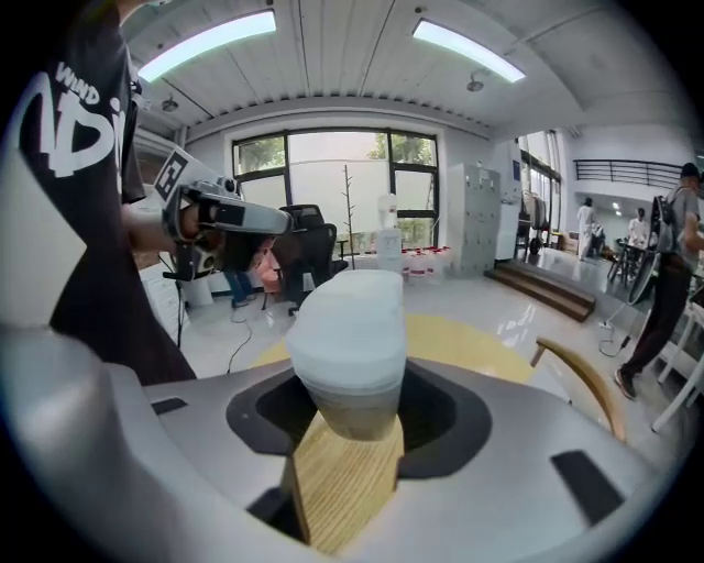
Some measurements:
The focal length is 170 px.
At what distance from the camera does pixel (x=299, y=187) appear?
I'd estimate 248.0 centimetres.
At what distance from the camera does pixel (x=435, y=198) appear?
I'd estimate 280.3 centimetres.
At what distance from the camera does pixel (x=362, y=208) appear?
I'd estimate 273.2 centimetres.
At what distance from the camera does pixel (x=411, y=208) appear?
I'd estimate 287.2 centimetres.
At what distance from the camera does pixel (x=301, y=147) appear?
I'd estimate 227.9 centimetres.
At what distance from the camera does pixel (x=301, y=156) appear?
I'd estimate 232.8 centimetres.
